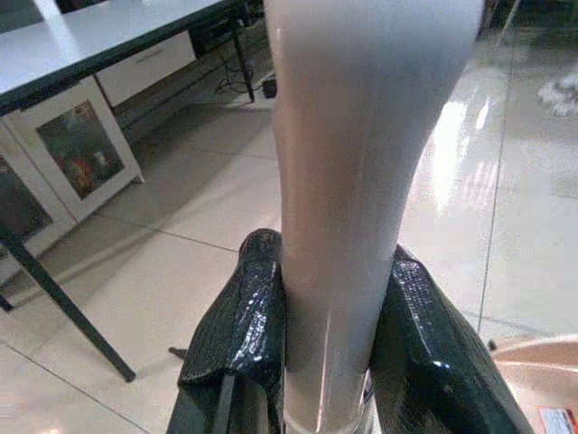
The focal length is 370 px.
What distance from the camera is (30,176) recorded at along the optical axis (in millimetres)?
1171

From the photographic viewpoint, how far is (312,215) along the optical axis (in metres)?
0.06

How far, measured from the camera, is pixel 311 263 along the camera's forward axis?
0.203 feet

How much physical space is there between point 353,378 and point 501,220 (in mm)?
1099

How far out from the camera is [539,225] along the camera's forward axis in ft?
3.24

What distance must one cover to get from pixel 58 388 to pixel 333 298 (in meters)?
1.04

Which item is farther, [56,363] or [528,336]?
[56,363]

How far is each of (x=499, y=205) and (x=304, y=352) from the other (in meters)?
1.16

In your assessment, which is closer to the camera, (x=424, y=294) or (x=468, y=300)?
(x=424, y=294)

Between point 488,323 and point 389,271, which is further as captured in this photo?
point 488,323

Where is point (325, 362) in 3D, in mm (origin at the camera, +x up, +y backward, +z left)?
(-29, -75, -7)

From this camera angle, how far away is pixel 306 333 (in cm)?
7.1

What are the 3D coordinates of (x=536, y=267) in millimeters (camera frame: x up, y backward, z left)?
(-119, -897, -595)

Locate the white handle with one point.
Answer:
(360, 135)

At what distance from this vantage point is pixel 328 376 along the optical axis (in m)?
0.08

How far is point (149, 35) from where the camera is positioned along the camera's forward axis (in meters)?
0.69

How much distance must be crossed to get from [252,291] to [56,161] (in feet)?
4.69

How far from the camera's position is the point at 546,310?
81.6 centimetres
